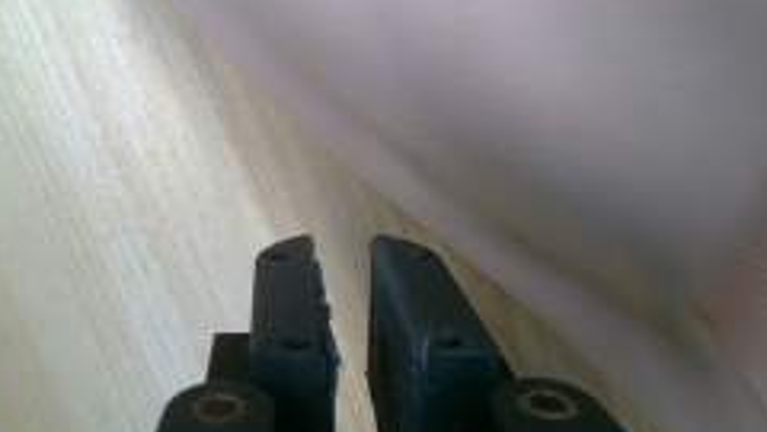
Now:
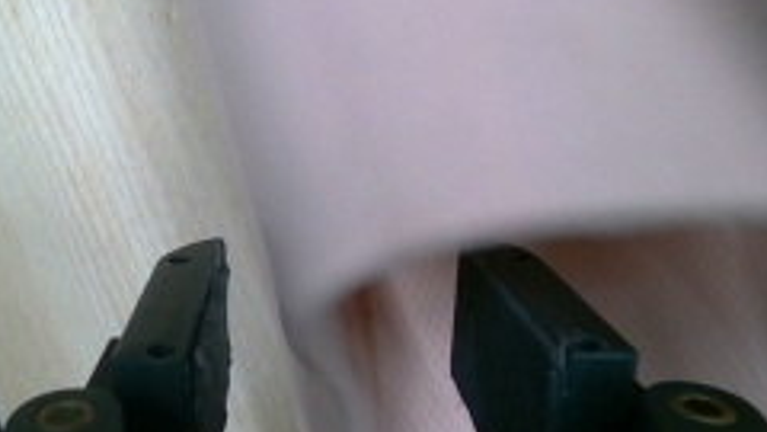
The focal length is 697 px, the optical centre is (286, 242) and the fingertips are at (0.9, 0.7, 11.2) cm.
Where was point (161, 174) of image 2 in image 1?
[132, 191]
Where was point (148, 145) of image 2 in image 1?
[119, 164]
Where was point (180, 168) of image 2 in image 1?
[150, 184]
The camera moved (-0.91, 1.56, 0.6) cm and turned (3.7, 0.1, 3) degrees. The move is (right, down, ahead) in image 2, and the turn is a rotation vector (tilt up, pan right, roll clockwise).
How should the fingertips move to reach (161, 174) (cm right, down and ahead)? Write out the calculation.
Same point in image 1: (132, 191)
Lens distortion: small
Without the rotation = (132, 191) rotated by (-3.7, -0.1, -3) degrees = (130, 244)
Shift in y = 244 - 174 = 70 px
Pixels from centre = 244 - 242 = 2 px
Depth = (focal length · move down - pixels from centre · move ahead) / shift = (697 · 1.56 - 2 · 0.6) / 70 = (1087.32 - 1.2) / 70 = 1086.12 / 70 = 15.5 cm
Right of the camera = (x - centre x) · depth / focal length = (161 - 286) · 15.5 / 697 = -2.8 cm
Down from the camera = (y - centre y) · depth / focal length = (174 - 242) · 15.5 / 697 = -1.5 cm
Offset = (right, down, depth) - fingertips = (-2.8, -1.5, 15.5) - (0.9, 0.7, 11.2) = (-3.7, -2.2, 4.3) cm
Between the fingers? no
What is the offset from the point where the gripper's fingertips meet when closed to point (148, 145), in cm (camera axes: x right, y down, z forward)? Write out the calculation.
Same point in image 1: (119, 164)
Lens distortion: small
Without the rotation = (119, 164) rotated by (-3.7, -0.1, -3) degrees = (116, 218)
Shift in y = 218 - 145 = 73 px
Pixels from centre = 218 - 242 = -24 px
Depth = (focal length · move down - pixels from centre · move ahead) / shift = (697 · 1.56 - (-24) · 0.6) / 73 = (1087.32 - (-14.4)) / 73 = 1101.72 / 73 = 15.1 cm
Right of the camera = (x - centre x) · depth / focal length = (148 - 286) · 15.1 / 697 = -3.0 cm
Down from the camera = (y - centre y) · depth / focal length = (145 - 242) · 15.1 / 697 = -2.1 cm
Offset = (right, down, depth) - fingertips = (-3.0, -2.1, 15.1) - (0.9, 0.7, 11.2) = (-3.9, -2.8, 3.9) cm
Between the fingers? no
